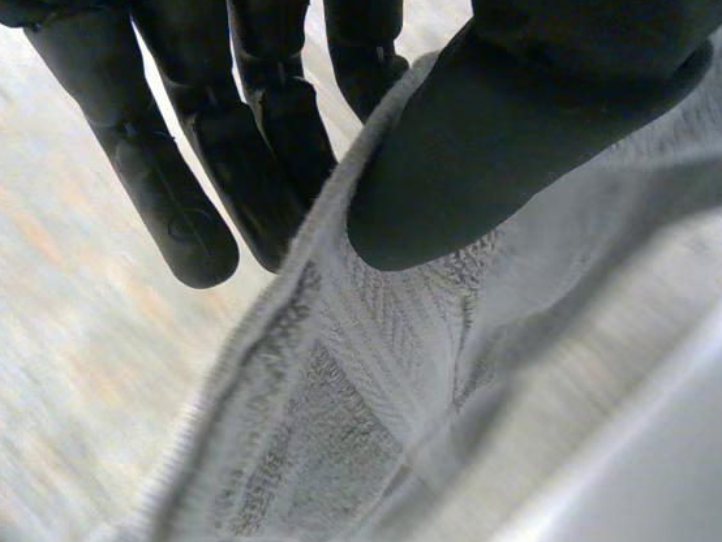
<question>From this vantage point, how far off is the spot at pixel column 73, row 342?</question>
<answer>The depth is 607 millimetres.</answer>
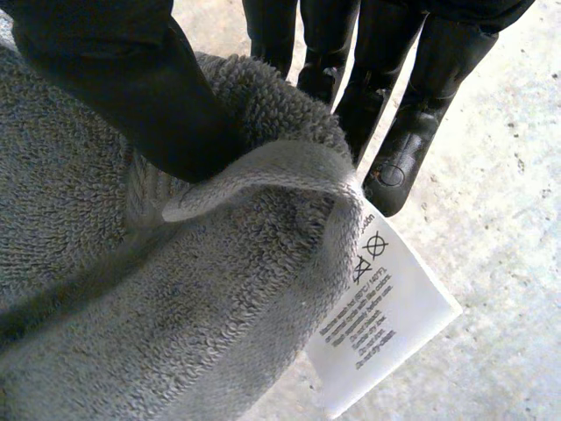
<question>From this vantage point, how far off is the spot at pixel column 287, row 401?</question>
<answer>The depth is 691 millimetres.</answer>
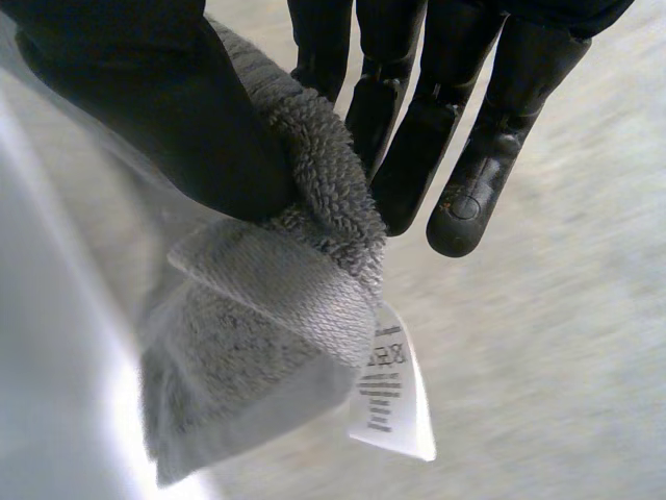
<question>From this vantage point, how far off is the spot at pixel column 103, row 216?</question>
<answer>The depth is 587 millimetres.</answer>
